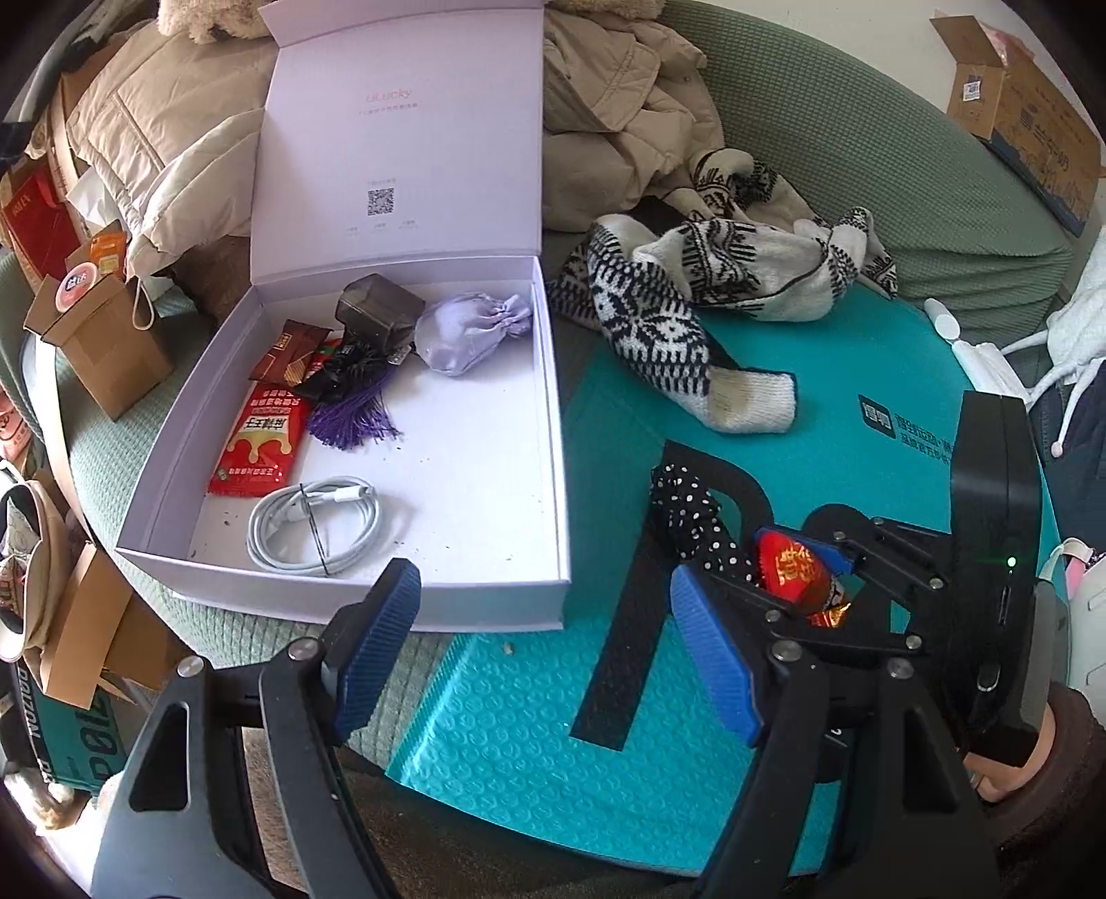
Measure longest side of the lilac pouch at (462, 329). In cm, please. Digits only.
7.3

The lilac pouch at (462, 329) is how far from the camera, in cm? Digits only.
25.0

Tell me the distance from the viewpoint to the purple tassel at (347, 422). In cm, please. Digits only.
23.3

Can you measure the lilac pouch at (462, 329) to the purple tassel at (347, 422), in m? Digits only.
0.090

